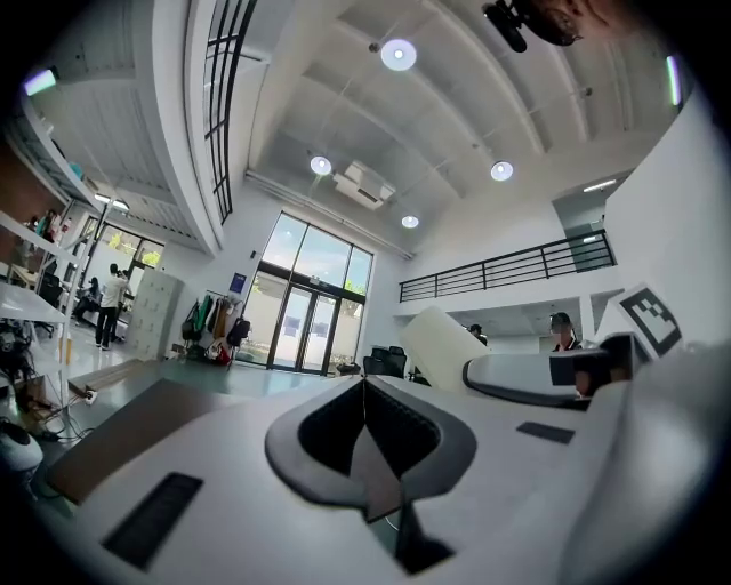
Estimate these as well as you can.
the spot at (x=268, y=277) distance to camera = 14 ft.
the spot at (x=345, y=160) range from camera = 14 ft.
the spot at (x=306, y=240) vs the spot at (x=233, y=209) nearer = The spot at (x=233, y=209).
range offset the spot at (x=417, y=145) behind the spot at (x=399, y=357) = 2 ft.
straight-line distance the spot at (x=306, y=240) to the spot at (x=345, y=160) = 9 ft.
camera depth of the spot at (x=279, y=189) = 13 ft.
